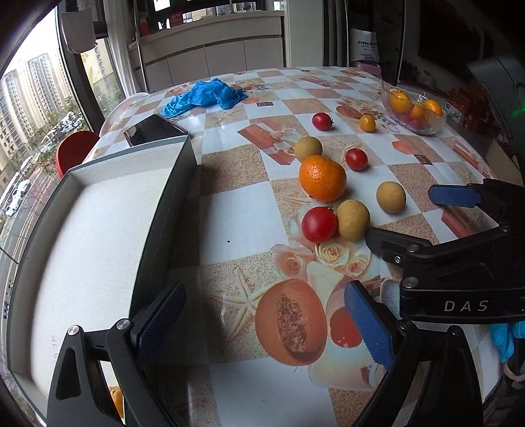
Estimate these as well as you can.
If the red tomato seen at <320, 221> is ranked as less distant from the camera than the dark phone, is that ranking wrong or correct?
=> correct
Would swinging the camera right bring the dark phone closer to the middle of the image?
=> no
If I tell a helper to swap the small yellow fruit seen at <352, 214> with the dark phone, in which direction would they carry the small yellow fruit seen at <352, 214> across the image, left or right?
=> left
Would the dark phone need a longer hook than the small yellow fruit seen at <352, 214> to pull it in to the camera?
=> yes
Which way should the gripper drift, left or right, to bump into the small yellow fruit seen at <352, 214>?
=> right
